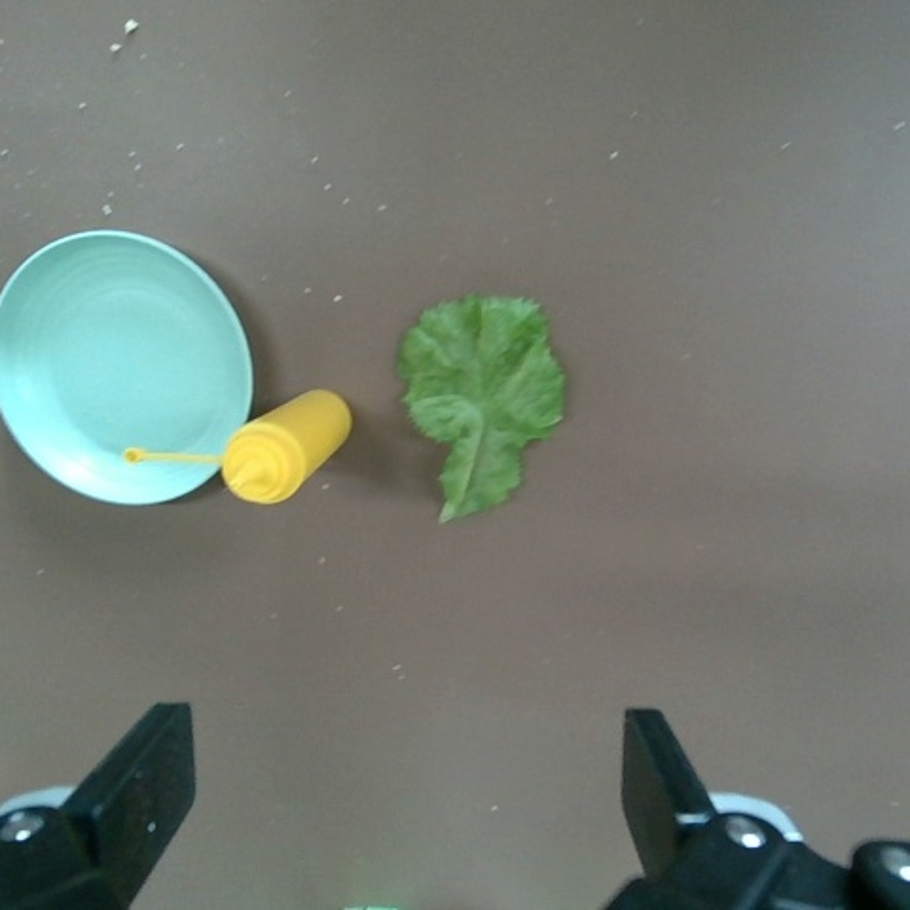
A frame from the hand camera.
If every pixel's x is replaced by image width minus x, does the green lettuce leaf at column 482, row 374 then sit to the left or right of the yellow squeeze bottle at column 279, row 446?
left
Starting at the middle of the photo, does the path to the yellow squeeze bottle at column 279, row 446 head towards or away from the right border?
away from
